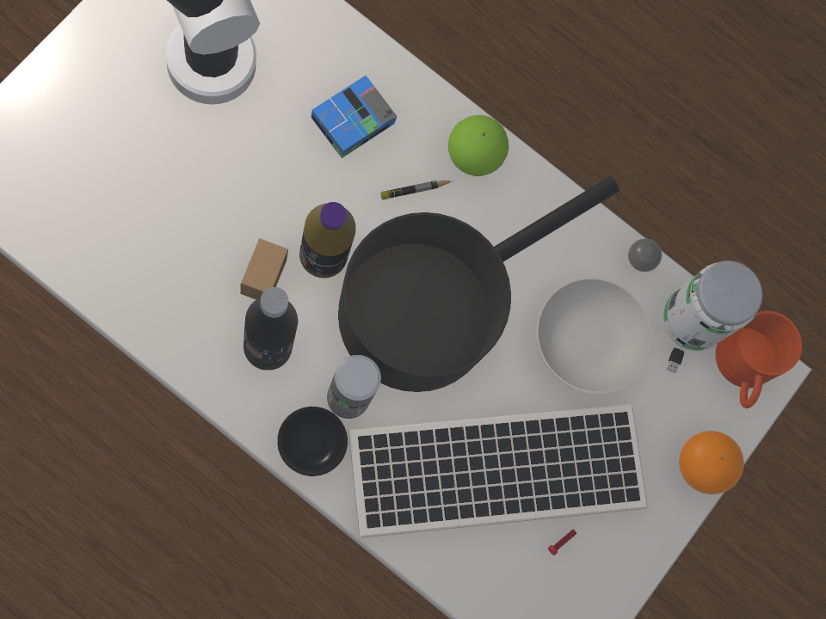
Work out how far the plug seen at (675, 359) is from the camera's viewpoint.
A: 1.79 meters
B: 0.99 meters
A
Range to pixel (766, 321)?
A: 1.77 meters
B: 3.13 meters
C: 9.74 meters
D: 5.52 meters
A
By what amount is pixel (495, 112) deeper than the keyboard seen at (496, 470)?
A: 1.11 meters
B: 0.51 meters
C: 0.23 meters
A
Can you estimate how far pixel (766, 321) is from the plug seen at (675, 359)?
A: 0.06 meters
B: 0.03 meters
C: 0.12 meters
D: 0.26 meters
C
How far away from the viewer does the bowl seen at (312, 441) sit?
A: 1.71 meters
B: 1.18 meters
A
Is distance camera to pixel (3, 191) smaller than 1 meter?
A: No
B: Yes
A
